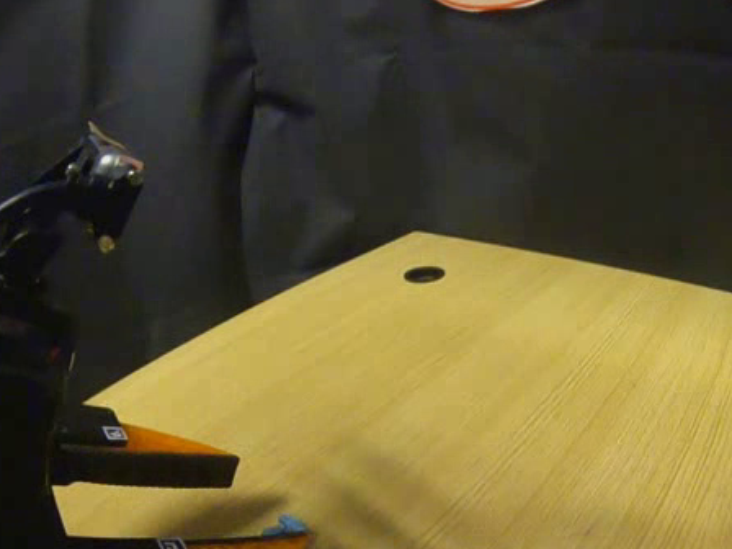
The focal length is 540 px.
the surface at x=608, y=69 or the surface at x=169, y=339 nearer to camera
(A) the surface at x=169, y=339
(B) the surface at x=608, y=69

(B) the surface at x=608, y=69

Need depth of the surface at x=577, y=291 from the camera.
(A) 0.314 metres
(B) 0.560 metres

(B) 0.560 metres

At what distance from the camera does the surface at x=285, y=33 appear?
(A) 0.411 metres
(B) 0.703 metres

(B) 0.703 metres

